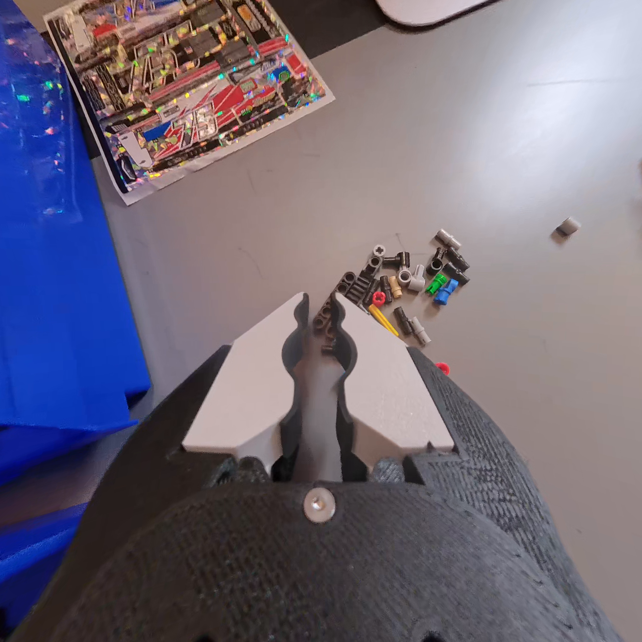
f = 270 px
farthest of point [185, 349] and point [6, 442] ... point [185, 349]
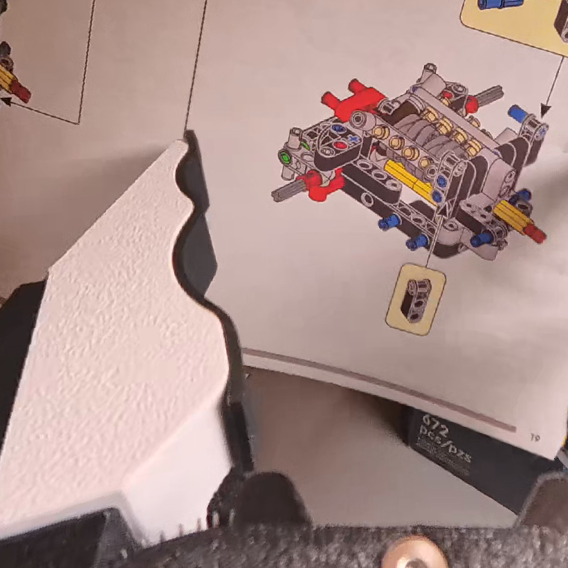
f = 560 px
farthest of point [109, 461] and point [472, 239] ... point [472, 239]
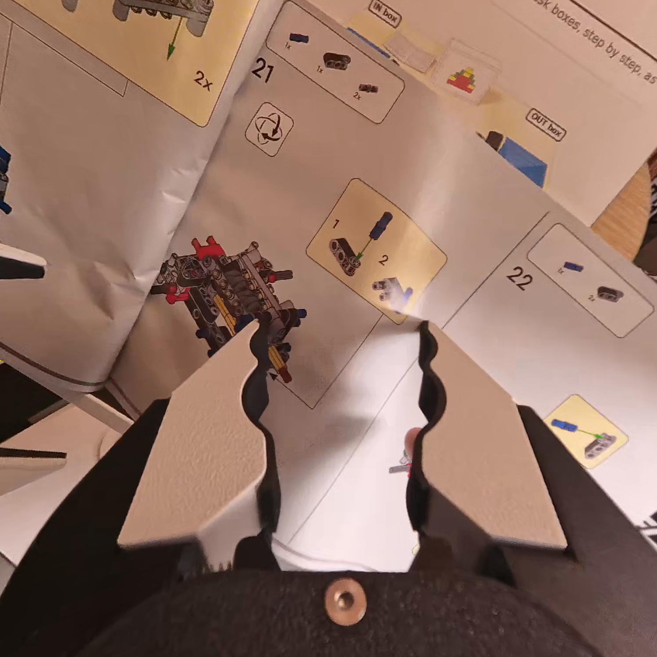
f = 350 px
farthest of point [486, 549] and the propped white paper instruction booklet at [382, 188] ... the propped white paper instruction booklet at [382, 188]
